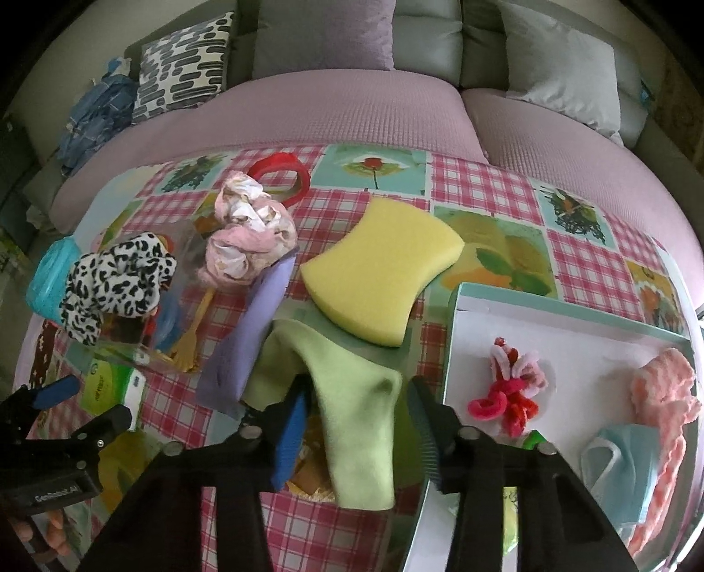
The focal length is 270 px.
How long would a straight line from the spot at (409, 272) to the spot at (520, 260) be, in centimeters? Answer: 11.5 cm.
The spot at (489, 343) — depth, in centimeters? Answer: 16.0 cm.
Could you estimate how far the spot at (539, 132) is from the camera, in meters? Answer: 0.338 m.
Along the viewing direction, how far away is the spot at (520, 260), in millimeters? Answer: 196 mm.
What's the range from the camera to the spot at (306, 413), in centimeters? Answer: 10.3 cm.
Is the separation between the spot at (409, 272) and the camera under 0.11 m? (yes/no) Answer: No.
